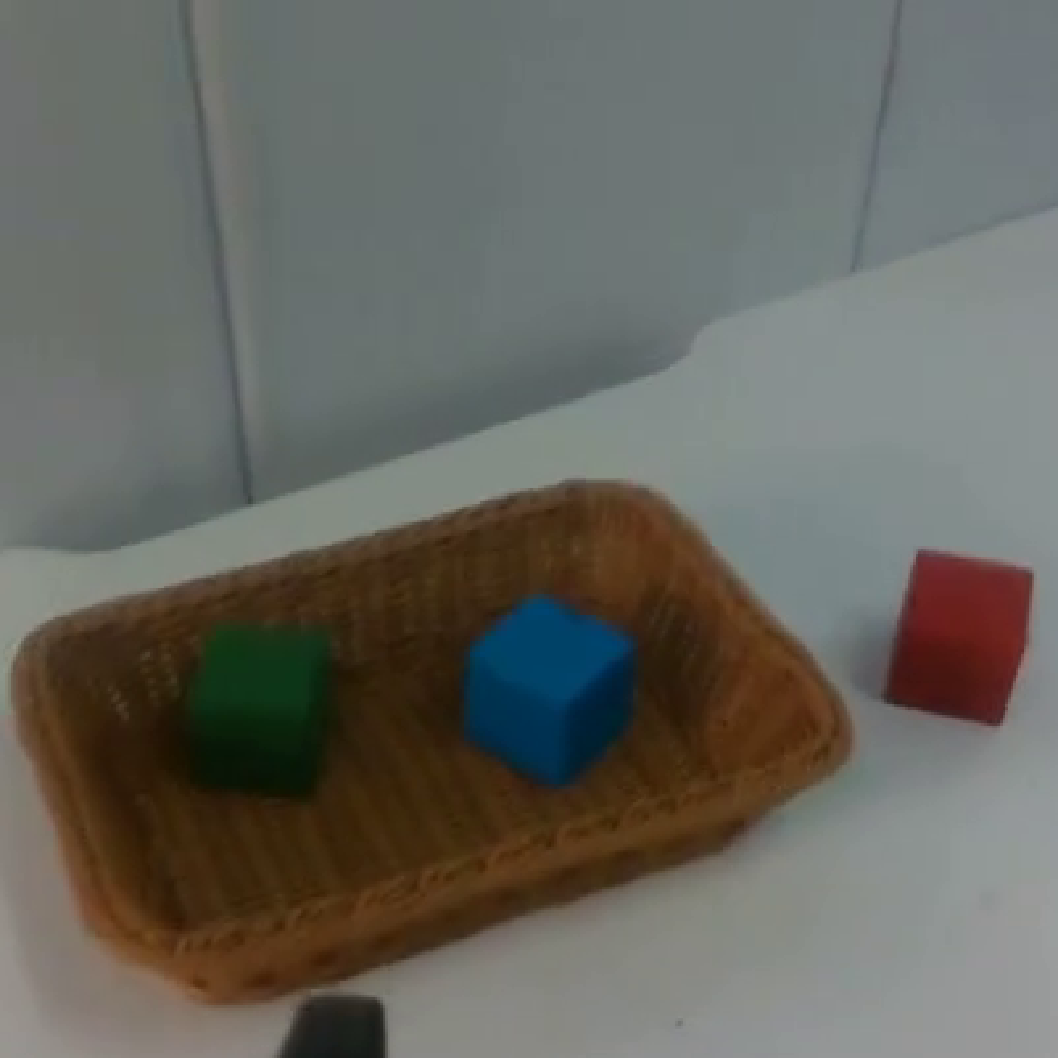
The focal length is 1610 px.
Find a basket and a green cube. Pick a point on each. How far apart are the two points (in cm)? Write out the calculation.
Basket: pixel (402, 908), depth ≈ 54.3 cm
Green cube: pixel (262, 705), depth ≈ 61.9 cm
Offset across the image ≈ 8.5 cm
Depth offset = 61.9 - 54.3 = 7.6 cm
Straight-line distance = √(offset across the image² + depth offset²) = √(8.5² + 7.6²) = 11.4 cm
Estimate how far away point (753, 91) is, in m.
0.85
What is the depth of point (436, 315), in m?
0.84
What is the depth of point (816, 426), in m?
0.86
